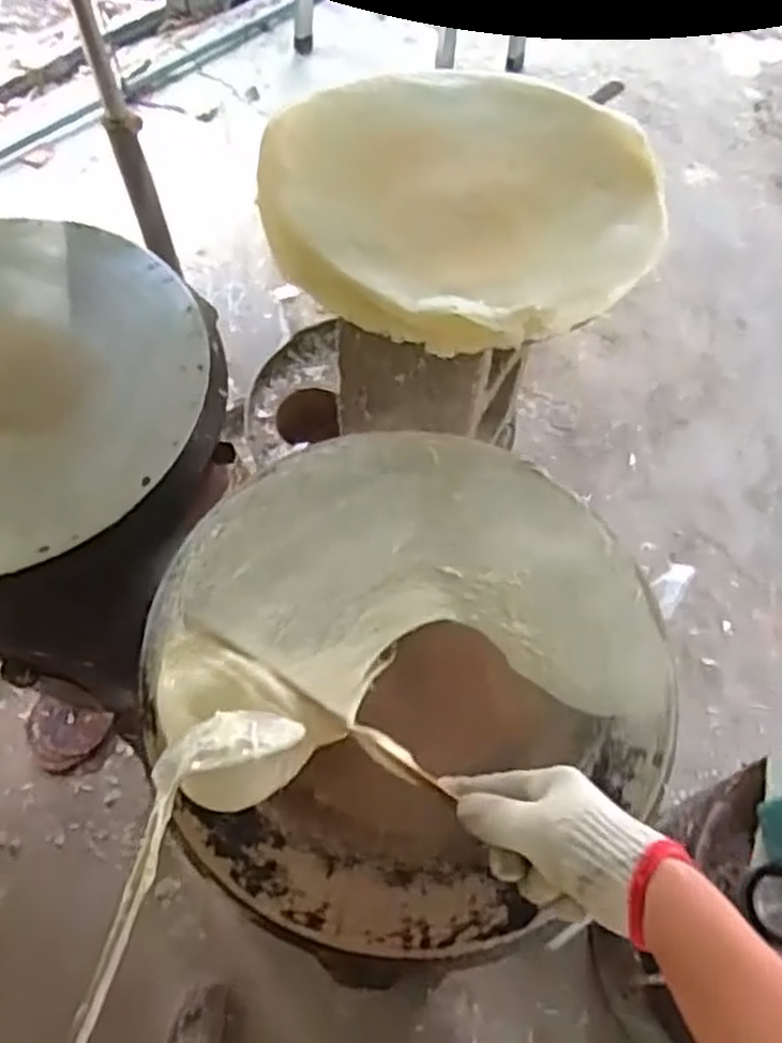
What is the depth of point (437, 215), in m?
0.77
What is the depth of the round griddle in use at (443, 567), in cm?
60.4
